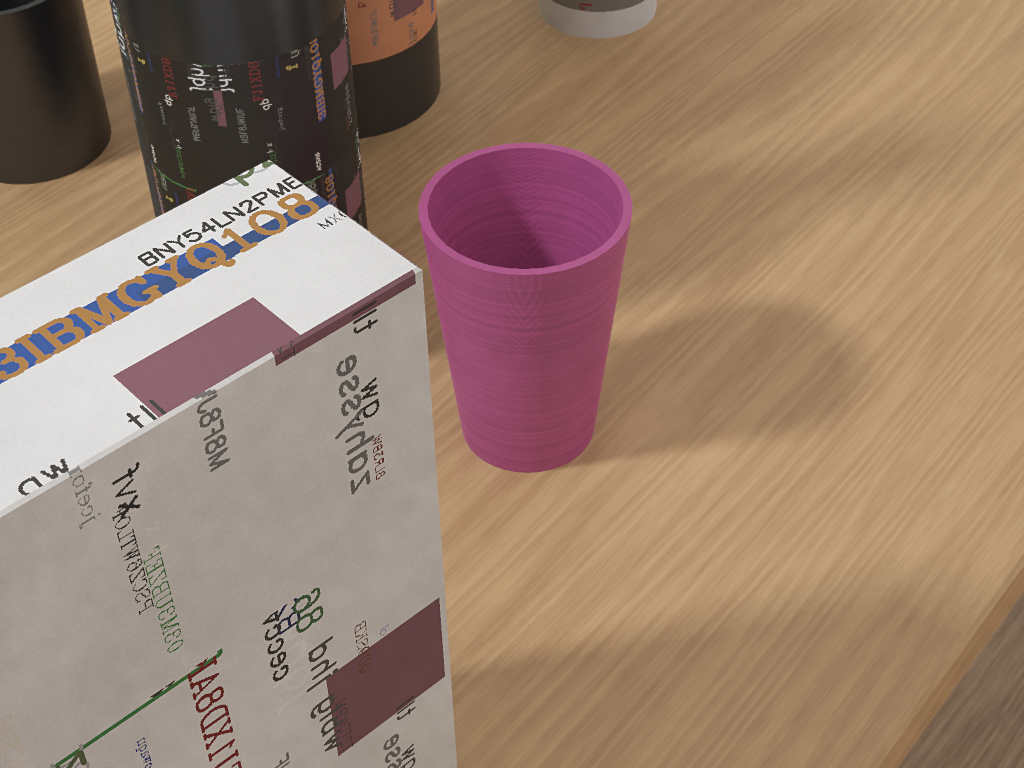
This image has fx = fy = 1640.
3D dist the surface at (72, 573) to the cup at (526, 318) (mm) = 238
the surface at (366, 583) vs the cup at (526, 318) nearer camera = surface at (366, 583)
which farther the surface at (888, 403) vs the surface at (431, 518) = surface at (888, 403)
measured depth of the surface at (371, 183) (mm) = 731
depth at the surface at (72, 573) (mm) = 328
